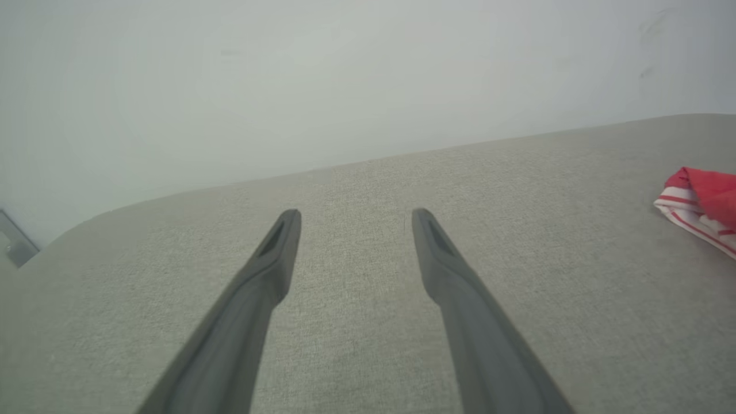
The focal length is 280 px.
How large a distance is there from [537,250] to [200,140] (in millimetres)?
595

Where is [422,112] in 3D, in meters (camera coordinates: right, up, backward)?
(0.112, 0.176, -0.573)

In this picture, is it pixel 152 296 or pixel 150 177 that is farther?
pixel 150 177

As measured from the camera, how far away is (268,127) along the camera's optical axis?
1.817 ft

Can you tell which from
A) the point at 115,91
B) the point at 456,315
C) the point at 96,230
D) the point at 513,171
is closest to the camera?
the point at 456,315

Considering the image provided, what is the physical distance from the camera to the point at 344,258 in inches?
9.33

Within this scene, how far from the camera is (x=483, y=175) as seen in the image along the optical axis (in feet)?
1.06

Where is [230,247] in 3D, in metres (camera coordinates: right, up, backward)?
(-0.134, -0.048, -0.271)

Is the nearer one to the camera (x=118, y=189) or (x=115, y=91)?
(x=115, y=91)

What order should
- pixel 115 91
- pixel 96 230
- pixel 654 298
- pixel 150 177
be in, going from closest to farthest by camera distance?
pixel 654 298
pixel 96 230
pixel 115 91
pixel 150 177

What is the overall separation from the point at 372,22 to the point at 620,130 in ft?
1.39

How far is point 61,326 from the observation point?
21.5 cm

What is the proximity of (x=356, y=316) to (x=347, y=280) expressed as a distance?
0.03 metres

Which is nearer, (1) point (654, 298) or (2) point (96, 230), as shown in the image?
(1) point (654, 298)

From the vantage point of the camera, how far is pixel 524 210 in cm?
25.8

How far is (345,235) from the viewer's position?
0.26m

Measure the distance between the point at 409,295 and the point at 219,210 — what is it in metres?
0.26

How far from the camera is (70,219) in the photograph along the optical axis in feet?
1.99

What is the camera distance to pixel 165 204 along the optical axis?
0.39 metres

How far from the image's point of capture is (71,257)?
307 mm

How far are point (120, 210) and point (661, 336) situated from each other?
0.60 meters

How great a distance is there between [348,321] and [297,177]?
0.826 feet

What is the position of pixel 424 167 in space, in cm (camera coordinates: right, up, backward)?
(7.4, 4.0, -36.4)
